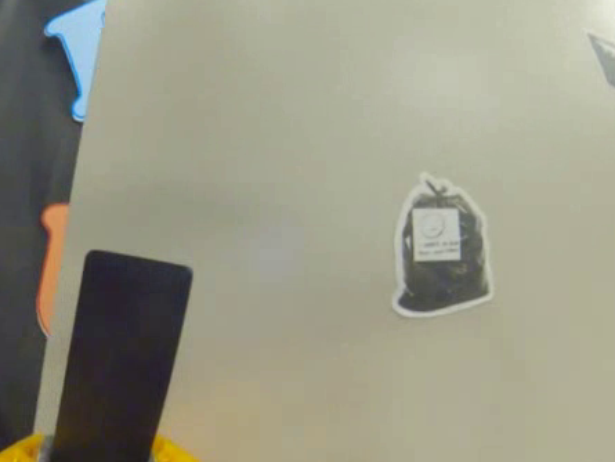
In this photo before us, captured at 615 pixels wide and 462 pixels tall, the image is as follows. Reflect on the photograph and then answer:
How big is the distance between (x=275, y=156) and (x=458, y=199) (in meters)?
0.075

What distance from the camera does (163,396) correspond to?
113 mm

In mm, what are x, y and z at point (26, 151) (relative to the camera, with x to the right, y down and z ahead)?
(-477, -174, 656)

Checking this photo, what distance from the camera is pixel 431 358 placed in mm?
162

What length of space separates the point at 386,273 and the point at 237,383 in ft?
0.236

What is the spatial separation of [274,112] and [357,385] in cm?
11.9

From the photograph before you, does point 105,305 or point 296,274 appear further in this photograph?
point 296,274

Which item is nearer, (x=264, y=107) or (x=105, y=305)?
(x=105, y=305)

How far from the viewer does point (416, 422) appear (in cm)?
15.9

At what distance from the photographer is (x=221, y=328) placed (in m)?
0.158

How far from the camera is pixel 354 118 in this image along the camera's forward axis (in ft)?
0.570

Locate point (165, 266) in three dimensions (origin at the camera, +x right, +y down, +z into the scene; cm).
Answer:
(-3.9, 1.1, 11.6)

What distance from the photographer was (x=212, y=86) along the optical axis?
0.173 meters

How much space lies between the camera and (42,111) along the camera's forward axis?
0.683 m

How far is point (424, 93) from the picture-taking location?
0.583ft

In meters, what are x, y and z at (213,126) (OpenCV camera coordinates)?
(-0.034, -0.047, 0.169)

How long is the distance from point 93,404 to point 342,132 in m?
0.140

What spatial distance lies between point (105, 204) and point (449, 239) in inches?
5.37

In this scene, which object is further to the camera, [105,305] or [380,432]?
[380,432]

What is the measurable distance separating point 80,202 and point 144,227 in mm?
30

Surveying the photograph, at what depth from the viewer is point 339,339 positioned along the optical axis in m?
0.160
